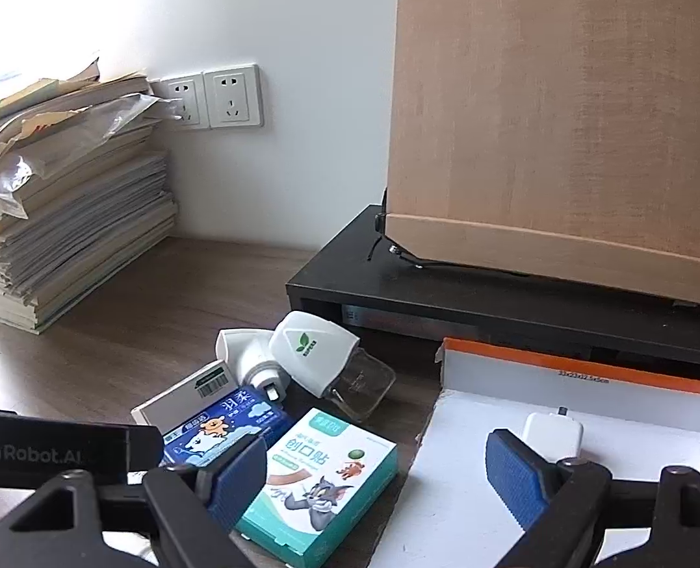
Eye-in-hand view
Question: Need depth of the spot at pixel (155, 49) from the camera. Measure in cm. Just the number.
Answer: 61.1

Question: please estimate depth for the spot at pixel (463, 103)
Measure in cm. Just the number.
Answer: 37.7

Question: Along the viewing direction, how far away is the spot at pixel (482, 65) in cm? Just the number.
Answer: 36.3

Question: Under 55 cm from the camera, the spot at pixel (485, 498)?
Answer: yes

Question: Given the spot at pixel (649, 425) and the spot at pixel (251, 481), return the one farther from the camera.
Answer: spot at pixel (649, 425)

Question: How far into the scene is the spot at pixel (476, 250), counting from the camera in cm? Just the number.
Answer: 38.8

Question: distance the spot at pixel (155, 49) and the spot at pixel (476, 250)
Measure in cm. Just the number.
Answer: 54.9

